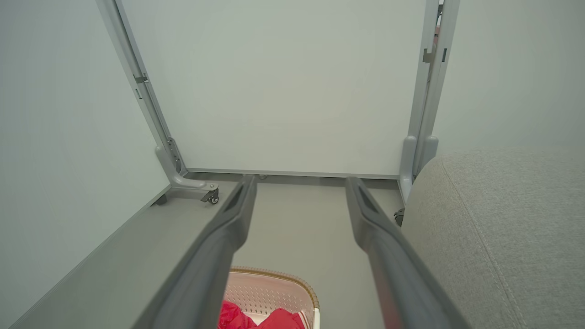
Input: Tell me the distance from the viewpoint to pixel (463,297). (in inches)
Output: Around 9.9 inches.
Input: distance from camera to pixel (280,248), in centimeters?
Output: I'd say 70.4 centimeters.
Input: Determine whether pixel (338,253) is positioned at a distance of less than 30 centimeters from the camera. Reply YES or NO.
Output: NO
